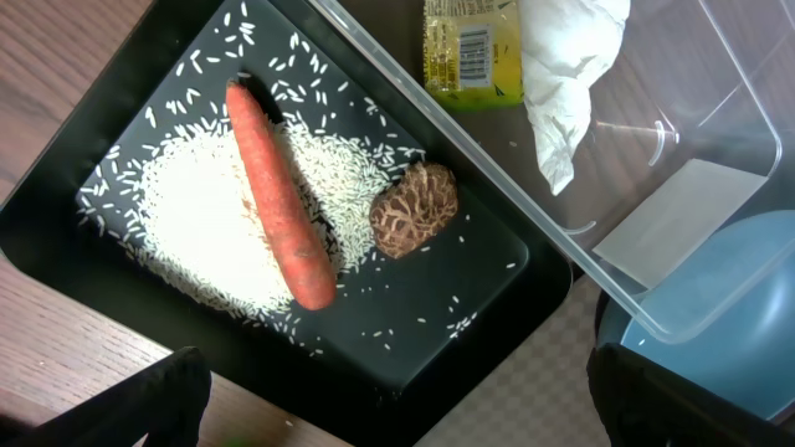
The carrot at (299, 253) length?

132 millimetres

